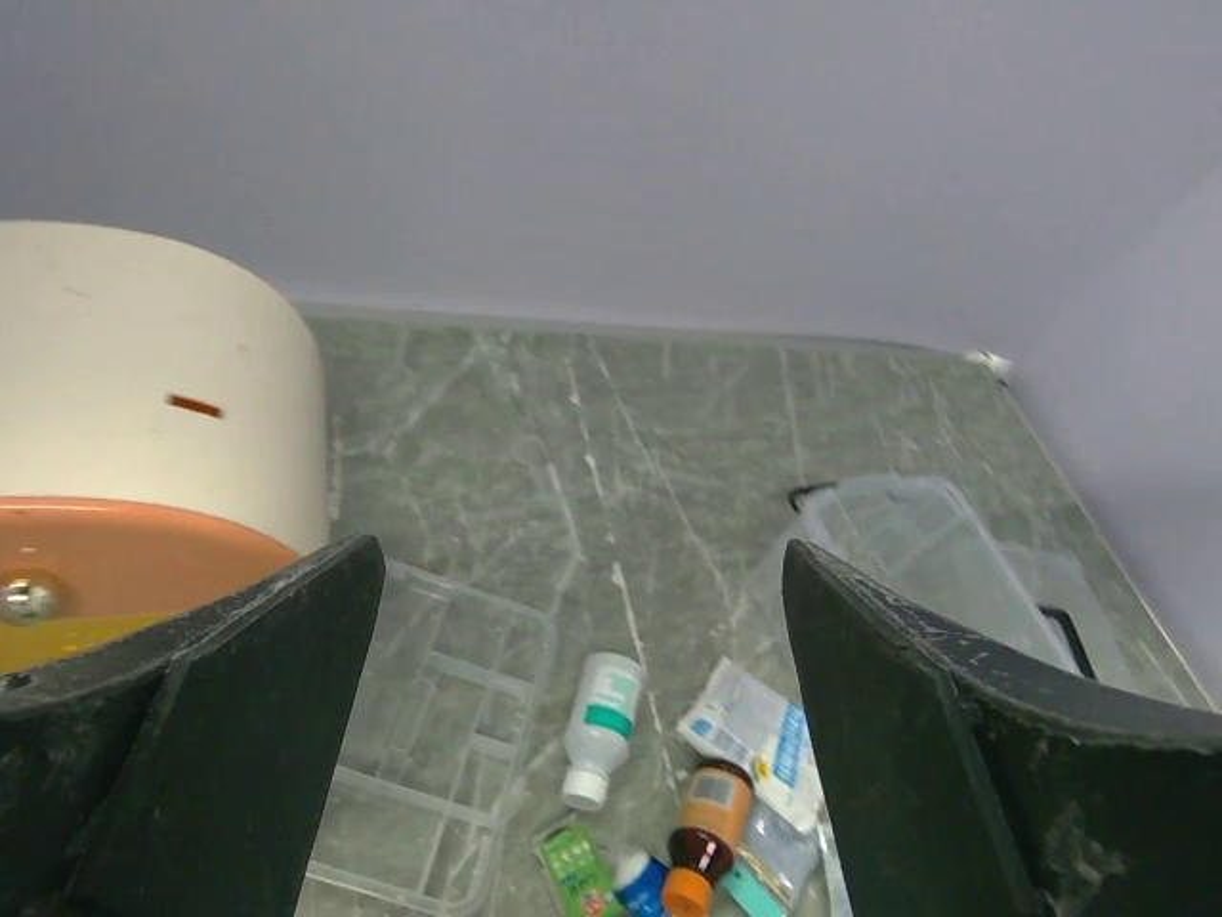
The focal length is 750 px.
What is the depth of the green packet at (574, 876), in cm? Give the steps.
Physical size ≈ 3.5 cm
Opposite edges: (552, 886), (605, 864)
Size in the image = √((605 - 552)² + (886 - 864)²) = 57 px
Depth = focal length · physical size / size in the image = 750 · 3.5 / 57 = 46.1 cm
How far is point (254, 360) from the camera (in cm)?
36.9
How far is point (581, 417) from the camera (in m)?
0.720
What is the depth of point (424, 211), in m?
0.663
